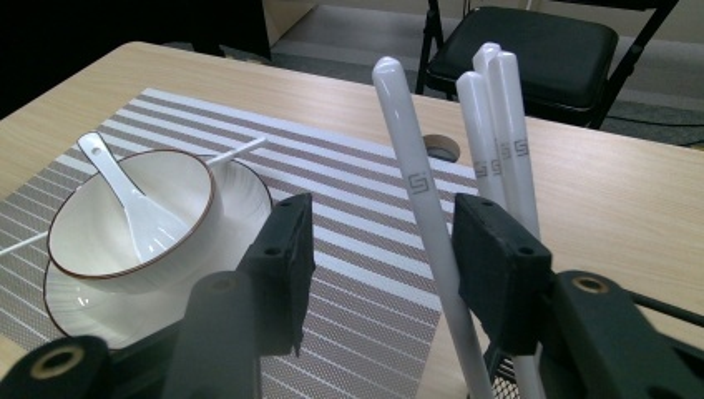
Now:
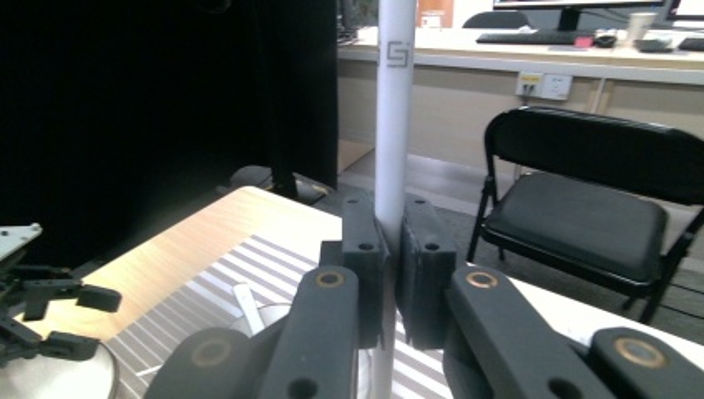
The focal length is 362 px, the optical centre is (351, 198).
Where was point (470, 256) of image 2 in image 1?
hidden
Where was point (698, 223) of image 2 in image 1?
[647, 33]
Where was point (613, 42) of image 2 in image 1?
out of view
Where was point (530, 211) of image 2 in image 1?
[477, 49]
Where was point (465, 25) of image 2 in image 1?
out of view
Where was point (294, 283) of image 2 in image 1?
[194, 139]
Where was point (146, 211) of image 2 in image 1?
hidden
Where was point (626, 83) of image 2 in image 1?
out of view
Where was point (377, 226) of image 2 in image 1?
moved
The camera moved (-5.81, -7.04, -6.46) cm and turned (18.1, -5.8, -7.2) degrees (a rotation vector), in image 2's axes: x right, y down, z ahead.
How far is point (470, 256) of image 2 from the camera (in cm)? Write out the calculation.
In image 1: hidden, so can't triangulate
Depth by eye ≈ 109.6 cm
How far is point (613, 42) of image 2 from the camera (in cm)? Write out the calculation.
In image 1: out of view, so can't triangulate
Depth by eye ≈ 124.3 cm
